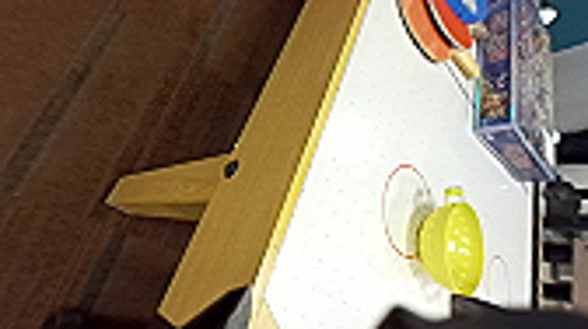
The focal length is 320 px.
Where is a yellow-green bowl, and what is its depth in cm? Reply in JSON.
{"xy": [442, 246], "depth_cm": 37.4}
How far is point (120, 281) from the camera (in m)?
0.885
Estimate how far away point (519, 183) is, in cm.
78.1
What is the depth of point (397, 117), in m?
0.452
